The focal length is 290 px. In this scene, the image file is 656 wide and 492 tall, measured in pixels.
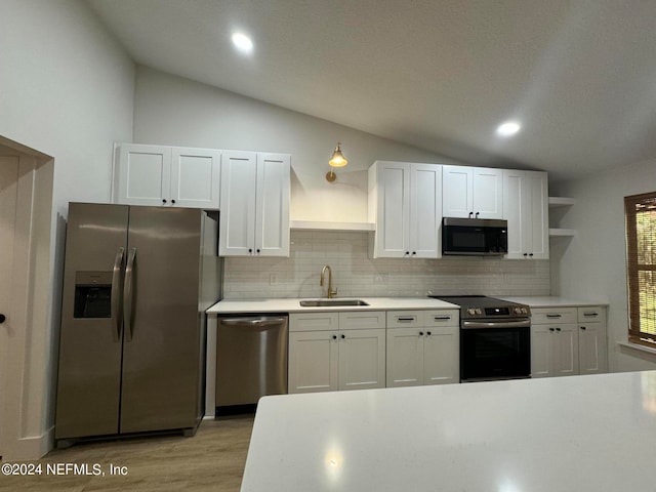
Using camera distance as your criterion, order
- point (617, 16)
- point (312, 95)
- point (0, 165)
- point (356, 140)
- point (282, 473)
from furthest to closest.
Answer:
point (356, 140) > point (312, 95) > point (0, 165) > point (617, 16) > point (282, 473)

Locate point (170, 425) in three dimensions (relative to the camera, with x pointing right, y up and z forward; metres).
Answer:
(-1.19, -1.36, 2.22)

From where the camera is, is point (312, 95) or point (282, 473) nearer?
point (282, 473)

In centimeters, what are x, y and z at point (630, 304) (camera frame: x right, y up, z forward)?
(299, -58, 290)

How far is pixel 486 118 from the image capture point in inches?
105

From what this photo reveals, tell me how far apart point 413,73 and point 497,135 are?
123cm

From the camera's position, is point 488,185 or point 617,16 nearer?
point 617,16

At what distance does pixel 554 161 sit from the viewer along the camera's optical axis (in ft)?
10.5

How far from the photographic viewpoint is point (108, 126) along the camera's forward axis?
8.71 ft

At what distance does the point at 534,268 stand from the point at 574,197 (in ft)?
3.10

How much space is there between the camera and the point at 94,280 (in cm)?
215

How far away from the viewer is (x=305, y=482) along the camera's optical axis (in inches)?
23.2

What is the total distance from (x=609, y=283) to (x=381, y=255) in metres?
2.41

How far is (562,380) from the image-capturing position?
1.12 metres

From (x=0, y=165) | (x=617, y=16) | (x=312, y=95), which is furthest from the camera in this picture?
(x=312, y=95)

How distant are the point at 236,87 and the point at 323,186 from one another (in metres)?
1.37

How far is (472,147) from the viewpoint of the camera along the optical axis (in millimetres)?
3250

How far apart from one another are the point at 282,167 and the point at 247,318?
146 cm

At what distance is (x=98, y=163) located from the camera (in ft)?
8.38

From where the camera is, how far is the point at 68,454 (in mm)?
2043

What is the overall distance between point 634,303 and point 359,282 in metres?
2.70

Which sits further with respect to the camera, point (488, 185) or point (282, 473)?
point (488, 185)

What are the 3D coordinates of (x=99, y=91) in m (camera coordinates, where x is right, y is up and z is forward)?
(-1.97, 1.33, 2.54)
